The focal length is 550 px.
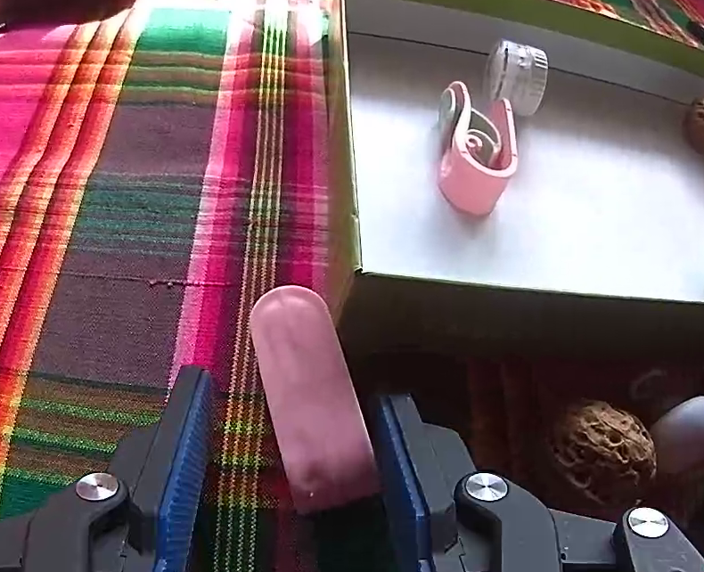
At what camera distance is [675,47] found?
0.210m

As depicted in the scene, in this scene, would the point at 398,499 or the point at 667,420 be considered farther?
the point at 667,420

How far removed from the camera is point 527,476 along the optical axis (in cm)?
12.8

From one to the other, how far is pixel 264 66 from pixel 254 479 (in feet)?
0.485

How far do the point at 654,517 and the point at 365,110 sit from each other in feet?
0.513

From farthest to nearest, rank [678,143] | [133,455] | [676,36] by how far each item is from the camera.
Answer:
[676,36]
[678,143]
[133,455]

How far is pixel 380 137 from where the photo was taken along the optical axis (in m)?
0.179

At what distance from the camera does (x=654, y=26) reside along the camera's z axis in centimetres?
30.1

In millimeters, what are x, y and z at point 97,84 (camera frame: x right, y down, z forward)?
(-92, -73, 175)

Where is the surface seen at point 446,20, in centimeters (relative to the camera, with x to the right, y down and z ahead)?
(4.2, -10.8, 20.6)

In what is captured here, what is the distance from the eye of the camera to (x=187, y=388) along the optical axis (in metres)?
0.109

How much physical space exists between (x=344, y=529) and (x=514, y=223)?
0.107m

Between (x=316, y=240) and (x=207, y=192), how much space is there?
36 millimetres

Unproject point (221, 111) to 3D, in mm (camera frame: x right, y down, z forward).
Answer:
(-44, -60, 179)

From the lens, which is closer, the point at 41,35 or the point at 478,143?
the point at 478,143

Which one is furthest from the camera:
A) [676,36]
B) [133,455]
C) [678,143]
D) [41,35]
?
[676,36]

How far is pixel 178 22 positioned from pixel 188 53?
0.025 meters

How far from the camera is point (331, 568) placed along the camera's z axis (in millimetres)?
111

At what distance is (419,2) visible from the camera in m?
0.199

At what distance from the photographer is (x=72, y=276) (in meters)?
0.135

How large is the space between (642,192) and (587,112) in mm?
44

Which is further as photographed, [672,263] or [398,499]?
[672,263]

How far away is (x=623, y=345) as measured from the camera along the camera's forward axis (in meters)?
0.136
